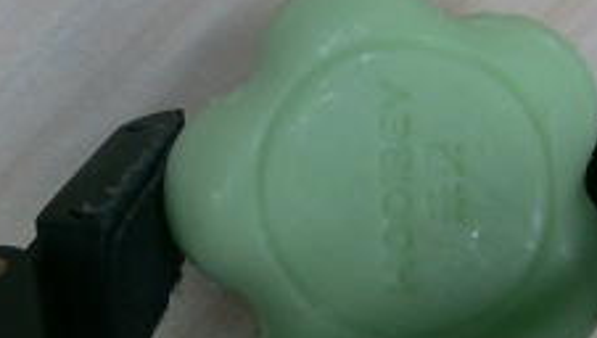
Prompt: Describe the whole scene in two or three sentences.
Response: A light green, flower-shaped bar of soap with raised lettering inside a circle fills much of the view. A dark gripper finger touches its left side, and a bit of another dark finger shows at the right edge. The surface behind is pale with faint streaks.

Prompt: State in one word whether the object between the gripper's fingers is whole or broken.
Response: Whole

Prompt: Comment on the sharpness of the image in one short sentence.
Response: The image is rather soft and low in resolution.

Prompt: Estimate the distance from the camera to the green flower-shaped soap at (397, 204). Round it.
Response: 0.07 meters

